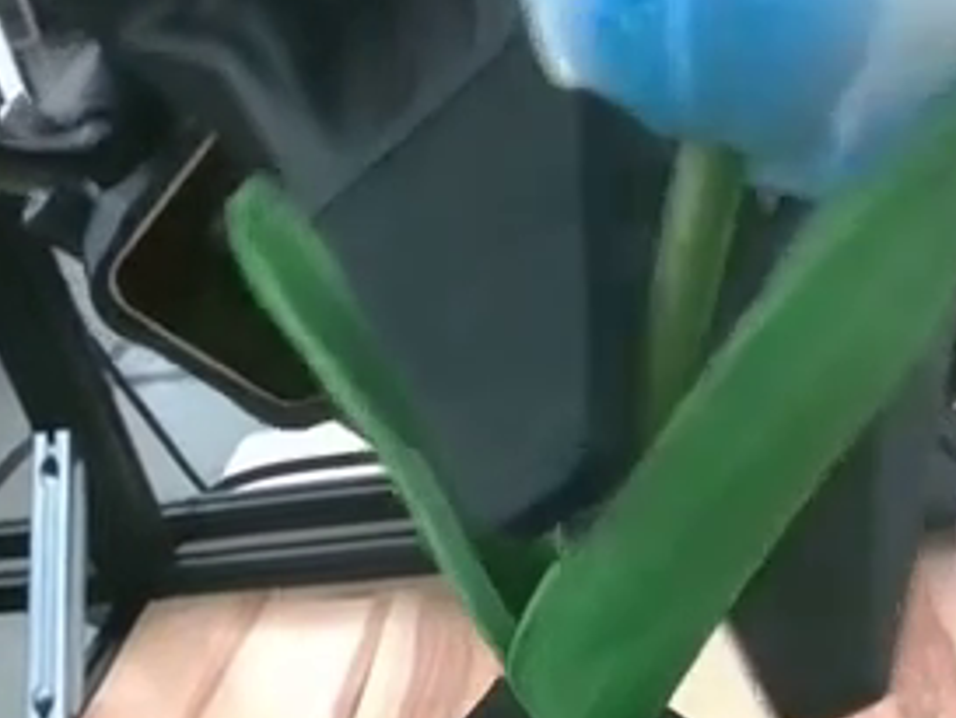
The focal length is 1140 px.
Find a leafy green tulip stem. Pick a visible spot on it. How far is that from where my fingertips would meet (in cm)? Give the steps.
Where the fingertips would meet: pixel (561, 716), depth ≈ 10.9 cm
Leafy green tulip stem: pixel (709, 169), depth ≈ 8.4 cm
Ahead = object depth − fingertip depth = 8.4 − 10.9 = -2.5 cm
Right of the fingertips ≈ 0.8 cm
Down from the fingertips ≈ -4.5 cm
Distance = √(ahead² + right² + down²) = √((-2.5)² + 0.8² + (-4.5)²) = 5.2 cm
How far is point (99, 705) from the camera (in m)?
0.547
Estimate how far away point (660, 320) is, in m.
0.088
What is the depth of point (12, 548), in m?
0.667
